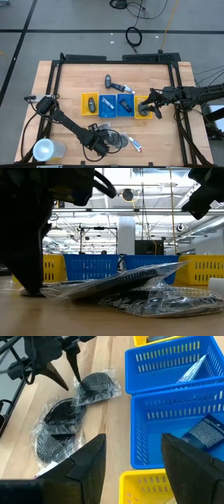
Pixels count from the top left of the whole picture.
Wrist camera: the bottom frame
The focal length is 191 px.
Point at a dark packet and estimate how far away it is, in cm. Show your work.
Position in the image: (208, 432)
Endpoints: (197, 422), (216, 444)
Size in pixels = √((216 − 197)² + (444 − 422)²) = 29 px
Real size ≈ 3.8 cm
Depth = focal length × real size ÷ size in pixels = 191 × 3.8 ÷ 29 = 25.0 cm
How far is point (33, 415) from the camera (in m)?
0.409
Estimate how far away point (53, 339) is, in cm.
30.2
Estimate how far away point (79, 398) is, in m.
0.389
